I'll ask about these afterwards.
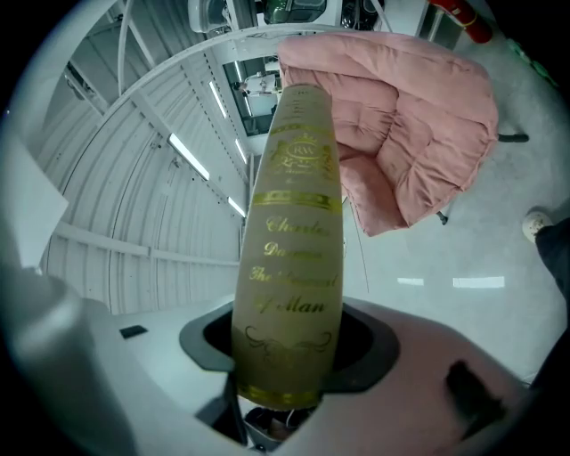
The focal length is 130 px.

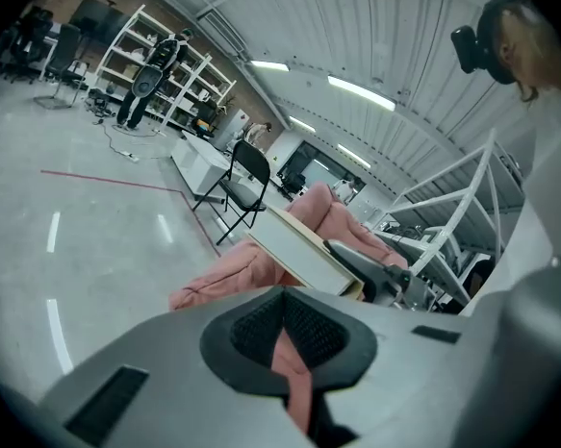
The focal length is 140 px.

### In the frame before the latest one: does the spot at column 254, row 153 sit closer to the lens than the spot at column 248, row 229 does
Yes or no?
no

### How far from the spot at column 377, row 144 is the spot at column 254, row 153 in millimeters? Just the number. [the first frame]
6164

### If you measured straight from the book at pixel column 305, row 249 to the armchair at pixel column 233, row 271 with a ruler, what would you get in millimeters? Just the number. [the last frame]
139

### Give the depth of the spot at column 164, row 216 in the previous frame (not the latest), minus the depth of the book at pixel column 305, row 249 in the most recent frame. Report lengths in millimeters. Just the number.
1605

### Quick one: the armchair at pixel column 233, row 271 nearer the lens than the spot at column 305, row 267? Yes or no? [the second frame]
no

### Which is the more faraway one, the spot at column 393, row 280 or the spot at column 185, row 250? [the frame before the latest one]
spot at column 185, row 250

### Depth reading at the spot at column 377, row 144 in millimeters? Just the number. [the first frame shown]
512

